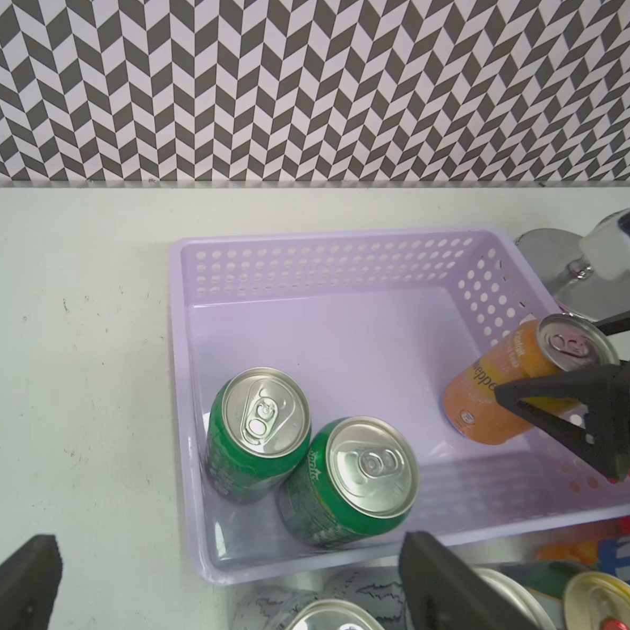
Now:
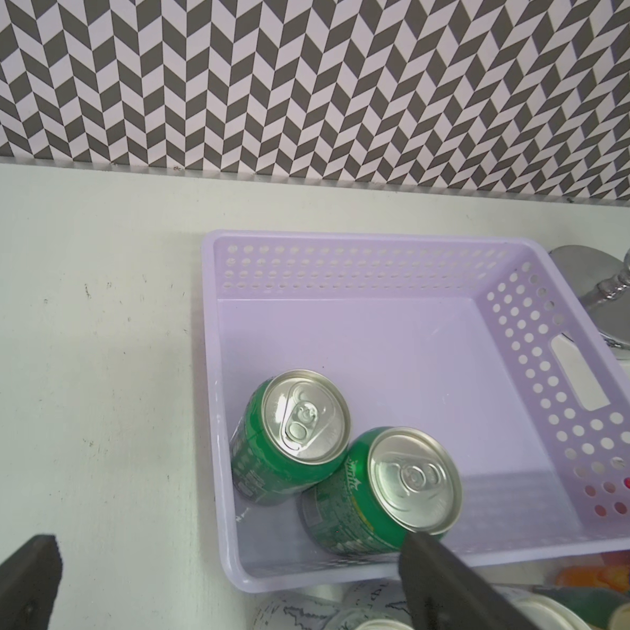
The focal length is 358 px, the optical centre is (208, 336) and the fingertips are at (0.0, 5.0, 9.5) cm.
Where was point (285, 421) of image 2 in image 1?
[245, 418]
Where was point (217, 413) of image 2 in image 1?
[188, 415]
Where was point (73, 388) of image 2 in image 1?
[53, 401]
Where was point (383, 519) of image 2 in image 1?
[342, 506]
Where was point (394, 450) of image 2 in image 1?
[353, 439]
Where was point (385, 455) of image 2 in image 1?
[343, 445]
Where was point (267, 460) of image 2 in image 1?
[232, 457]
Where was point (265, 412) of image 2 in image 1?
[226, 411]
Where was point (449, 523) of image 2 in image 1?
[406, 505]
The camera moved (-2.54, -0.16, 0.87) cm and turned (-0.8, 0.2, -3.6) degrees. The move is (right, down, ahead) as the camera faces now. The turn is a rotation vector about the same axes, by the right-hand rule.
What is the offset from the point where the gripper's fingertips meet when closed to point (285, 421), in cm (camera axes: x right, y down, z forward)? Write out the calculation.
In image 1: (245, 418)
Lens distortion: small
Corrected for the turn = (245, 418) rotated by (0.8, -0.2, 3.6) degrees = (239, 415)
Disparity in x = 239 - 285 = -46 px
Pixels from centre = 239 - 208 = 31 px
Depth = (focal length * move right - pixels from centre * move ahead) / disparity = (358 * (-2.54) - 31 * 0.87) / (-46) = (-909.32 - 26.97) / (-46) = -936.29 / (-46) = 20.4 cm
Right of the camera ~ 4.3 cm
Down from the camera ~ 4.5 cm
Offset = (right, down, depth) - fingertips = (4.3, 4.5, 20.4) - (0.0, 5.0, 9.5) = (4.3, -0.5, 10.9) cm
Between the fingers? no
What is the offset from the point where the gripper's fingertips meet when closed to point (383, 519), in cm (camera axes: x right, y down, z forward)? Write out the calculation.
In image 1: (342, 506)
Lens distortion: small
Corrected for the turn = (342, 506) rotated by (0.8, -0.2, 3.6) degrees = (329, 508)
Disparity in x = 329 - 383 = -54 px
Pixels from centre = 329 - 208 = 121 px
Depth = (focal length * move right - pixels from centre * move ahead) / disparity = (358 * (-2.54) - 121 * 0.87) / (-54) = (-909.32 - 105.27) / (-54) = -1014.59 / (-54) = 18.8 cm
Right of the camera ~ 9.1 cm
Down from the camera ~ 8.9 cm
Offset = (right, down, depth) - fingertips = (9.1, 8.9, 18.8) - (0.0, 5.0, 9.5) = (9.1, 3.9, 9.3) cm
Between the fingers? no
